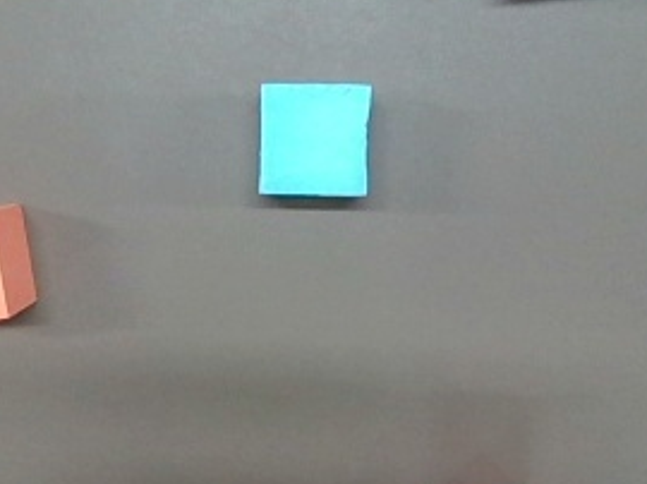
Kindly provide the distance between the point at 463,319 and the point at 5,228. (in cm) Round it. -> My estimate is 28 cm.
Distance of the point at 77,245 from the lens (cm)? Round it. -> About 57 cm from the camera.
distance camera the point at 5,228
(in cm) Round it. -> It's roughly 54 cm from the lens.
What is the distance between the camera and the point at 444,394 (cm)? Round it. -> 59 cm from the camera.
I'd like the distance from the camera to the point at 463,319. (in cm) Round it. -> That's 58 cm.
